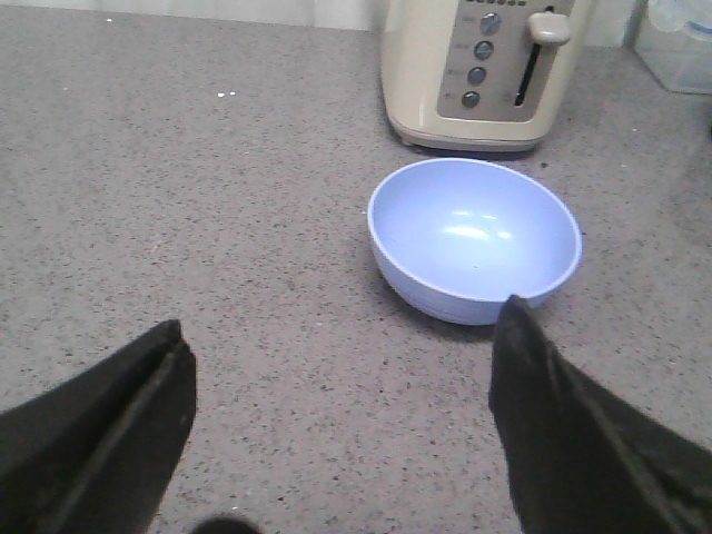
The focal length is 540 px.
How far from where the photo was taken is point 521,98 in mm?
442

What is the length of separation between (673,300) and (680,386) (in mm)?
73

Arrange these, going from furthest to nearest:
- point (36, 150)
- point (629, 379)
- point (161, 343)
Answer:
1. point (36, 150)
2. point (629, 379)
3. point (161, 343)

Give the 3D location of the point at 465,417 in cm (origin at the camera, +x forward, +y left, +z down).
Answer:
(30.6, -6.1, 9.8)

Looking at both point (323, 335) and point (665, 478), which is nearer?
point (665, 478)

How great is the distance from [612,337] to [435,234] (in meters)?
0.134

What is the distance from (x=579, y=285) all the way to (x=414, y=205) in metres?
0.129

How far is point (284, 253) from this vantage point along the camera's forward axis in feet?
1.279

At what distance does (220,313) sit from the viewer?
34.7cm

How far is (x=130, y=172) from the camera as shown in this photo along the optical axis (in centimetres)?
44.4

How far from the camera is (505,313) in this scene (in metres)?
0.113

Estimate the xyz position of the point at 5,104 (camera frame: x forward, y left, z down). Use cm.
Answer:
(50.5, 32.3, -12.7)

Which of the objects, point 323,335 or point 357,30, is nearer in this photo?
point 323,335

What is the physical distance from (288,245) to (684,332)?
27.4 centimetres

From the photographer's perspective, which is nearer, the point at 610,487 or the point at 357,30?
the point at 610,487

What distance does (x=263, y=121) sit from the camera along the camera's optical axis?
514 mm

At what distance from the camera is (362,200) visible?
0.438 m

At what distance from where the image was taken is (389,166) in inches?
18.73

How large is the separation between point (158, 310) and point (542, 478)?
0.973 ft

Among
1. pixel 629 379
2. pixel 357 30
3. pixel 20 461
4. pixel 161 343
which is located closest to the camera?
pixel 20 461

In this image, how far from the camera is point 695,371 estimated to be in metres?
0.340

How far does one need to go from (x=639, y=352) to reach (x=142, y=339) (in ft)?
1.101

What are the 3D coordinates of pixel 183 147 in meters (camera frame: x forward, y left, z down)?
(0.474, 0.151, -0.082)
